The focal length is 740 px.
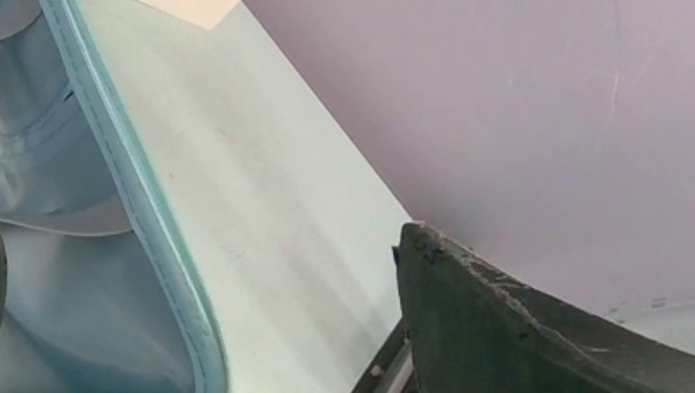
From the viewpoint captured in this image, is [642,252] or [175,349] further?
[642,252]

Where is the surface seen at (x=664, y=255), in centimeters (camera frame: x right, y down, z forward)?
(32.5, 6.0, 85.5)

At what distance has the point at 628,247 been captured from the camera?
86.5 cm

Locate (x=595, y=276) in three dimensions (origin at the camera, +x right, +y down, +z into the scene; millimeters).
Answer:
(266, 87, 887)

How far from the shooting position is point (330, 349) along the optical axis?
0.62 m

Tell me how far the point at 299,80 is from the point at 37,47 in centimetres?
46.2

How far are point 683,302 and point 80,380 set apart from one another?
0.39 m

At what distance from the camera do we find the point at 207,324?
347 mm

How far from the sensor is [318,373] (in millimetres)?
589

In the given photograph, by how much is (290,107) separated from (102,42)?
239 mm

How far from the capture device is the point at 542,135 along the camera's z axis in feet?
2.80

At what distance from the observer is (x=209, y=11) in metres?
0.72

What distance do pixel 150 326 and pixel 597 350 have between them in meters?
0.29

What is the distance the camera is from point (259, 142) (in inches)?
27.86

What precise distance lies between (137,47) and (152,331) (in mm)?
360

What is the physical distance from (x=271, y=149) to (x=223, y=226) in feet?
0.46

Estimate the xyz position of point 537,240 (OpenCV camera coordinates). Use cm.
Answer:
(20.8, 4.8, 89.6)

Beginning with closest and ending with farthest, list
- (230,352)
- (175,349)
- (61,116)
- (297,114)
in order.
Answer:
(175,349), (61,116), (230,352), (297,114)

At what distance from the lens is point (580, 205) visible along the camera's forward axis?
866 mm

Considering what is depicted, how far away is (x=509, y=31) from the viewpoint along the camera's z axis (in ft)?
2.72

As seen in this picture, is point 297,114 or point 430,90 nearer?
point 297,114

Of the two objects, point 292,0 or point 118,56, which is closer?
point 118,56

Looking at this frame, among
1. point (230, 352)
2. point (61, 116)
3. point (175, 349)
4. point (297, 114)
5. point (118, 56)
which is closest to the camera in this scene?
point (175, 349)
